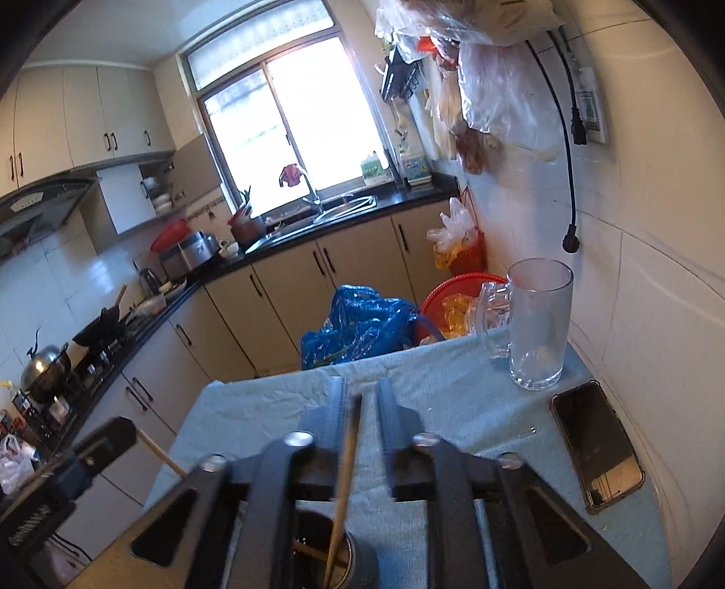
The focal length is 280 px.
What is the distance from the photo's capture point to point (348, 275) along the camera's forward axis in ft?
4.441

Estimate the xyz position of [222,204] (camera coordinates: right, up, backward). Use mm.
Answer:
(-954, 766, -1690)

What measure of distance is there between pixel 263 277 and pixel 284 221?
564 millimetres

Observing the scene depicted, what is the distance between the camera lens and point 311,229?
1.300 m

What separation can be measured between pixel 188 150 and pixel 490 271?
2058mm

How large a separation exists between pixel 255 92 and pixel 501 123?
1.863 meters

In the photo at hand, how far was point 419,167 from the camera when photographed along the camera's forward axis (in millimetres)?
1414

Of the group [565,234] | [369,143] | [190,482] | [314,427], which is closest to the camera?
[190,482]

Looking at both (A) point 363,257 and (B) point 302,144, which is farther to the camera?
(B) point 302,144

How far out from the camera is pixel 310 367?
29.40 inches

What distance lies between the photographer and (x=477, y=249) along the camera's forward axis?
1.003 metres

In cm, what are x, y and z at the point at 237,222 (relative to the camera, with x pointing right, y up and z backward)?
(-74.0, 55.8, -154.2)

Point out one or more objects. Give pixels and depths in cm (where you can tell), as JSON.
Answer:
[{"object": "table", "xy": [453, 398], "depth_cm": 34.2}, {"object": "big see-through glass mug", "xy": [537, 326]}, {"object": "dark phone", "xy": [597, 446]}]

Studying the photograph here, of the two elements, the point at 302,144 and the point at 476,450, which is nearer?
the point at 476,450

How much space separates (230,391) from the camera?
50.7 centimetres

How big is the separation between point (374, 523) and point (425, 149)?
62.78 inches

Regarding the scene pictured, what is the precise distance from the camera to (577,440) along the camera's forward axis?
0.690 ft

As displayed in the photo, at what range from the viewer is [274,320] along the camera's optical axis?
1514 mm
